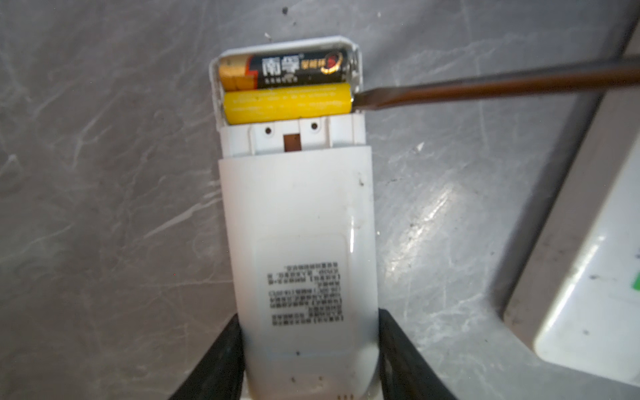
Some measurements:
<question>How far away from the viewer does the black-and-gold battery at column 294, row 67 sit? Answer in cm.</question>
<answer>About 7.4 cm from the camera.</answer>
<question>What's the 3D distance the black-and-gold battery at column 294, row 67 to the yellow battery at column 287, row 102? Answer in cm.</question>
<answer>About 1.1 cm apart.</answer>
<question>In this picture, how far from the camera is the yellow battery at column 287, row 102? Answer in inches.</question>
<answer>Maybe 2.9 in.</answer>
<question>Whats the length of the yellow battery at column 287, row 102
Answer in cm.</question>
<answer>close to 4.3 cm</answer>
